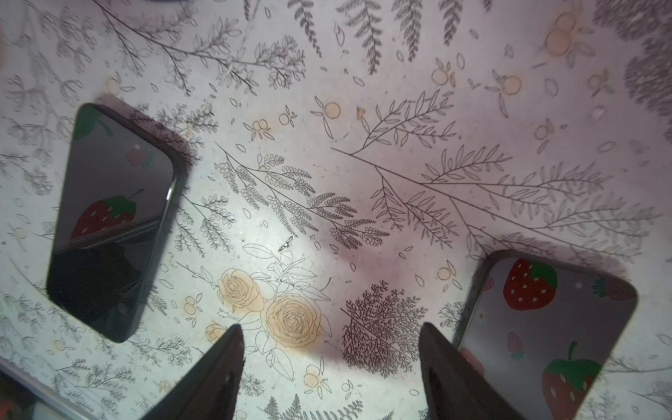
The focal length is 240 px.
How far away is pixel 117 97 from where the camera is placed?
0.476 ft

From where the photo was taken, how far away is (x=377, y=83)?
0.123 m

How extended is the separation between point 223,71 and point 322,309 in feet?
0.479

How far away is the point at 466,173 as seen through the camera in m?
0.125

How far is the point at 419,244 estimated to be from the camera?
0.446 feet

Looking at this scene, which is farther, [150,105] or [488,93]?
[150,105]

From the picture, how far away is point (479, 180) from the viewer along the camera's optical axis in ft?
0.410

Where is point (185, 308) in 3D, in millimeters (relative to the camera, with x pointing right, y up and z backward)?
(-105, -70, -169)

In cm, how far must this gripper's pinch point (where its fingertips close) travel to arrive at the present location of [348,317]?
6.1

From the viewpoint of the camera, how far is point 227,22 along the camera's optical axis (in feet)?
0.416

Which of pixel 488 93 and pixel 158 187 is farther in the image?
pixel 158 187

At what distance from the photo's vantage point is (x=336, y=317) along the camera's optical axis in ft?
0.500

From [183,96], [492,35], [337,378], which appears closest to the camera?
[492,35]

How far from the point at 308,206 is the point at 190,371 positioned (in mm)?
89

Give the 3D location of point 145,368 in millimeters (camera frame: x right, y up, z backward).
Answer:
(-146, -121, -185)

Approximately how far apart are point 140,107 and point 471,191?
19.9cm

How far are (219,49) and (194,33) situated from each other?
0.016 m

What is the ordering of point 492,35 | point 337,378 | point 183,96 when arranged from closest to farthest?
point 492,35 < point 183,96 < point 337,378

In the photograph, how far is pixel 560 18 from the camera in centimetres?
10.7

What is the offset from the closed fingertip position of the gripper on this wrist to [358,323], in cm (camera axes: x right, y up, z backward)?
(1.8, -2.1, -5.7)

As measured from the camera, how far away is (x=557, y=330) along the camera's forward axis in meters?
0.128

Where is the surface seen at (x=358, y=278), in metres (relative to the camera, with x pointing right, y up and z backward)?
(0.017, -0.043, -0.145)

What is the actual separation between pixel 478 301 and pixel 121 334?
0.241 meters

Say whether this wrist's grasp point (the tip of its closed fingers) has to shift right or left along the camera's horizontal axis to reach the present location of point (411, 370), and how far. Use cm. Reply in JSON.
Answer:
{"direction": "right", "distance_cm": 5.3}

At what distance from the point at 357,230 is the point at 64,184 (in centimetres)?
19.5

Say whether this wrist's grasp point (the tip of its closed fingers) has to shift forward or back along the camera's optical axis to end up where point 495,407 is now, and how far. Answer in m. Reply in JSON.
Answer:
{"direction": "back", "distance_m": 0.037}

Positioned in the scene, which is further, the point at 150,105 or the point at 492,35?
the point at 150,105
